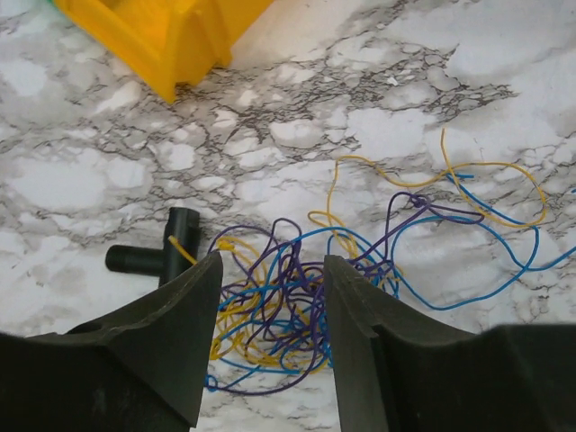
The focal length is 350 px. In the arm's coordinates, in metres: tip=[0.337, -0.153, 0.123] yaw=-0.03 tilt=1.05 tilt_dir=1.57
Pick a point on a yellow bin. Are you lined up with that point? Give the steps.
Yellow bin: pixel (171, 40)
Going straight down, the gripper lands at: (288, 271)
Offset right in the image: about -0.067 m
Offset up in the image: about 0.138 m
Image right, in the arm's axes = (cos(yaw), sin(yaw)) = (cos(-0.03), sin(-0.03)) = (1.000, -0.030)
Image up, in the arm's axes = (-sin(yaw), cos(yaw)) = (0.030, 1.000)
Move = offset right * image right + offset up * image up = -0.067 * (1.000, -0.030) + 0.138 * (0.030, 1.000) = (-0.063, 0.140) m
Goal = tip + move = (0.337, -0.153) + (-0.063, 0.140) = (0.274, -0.013) m
Distance to move = sqrt((-0.063)^2 + 0.140^2) = 0.154 m
Lined up (within 0.02 m)? 0.154 >= 0.02, so no
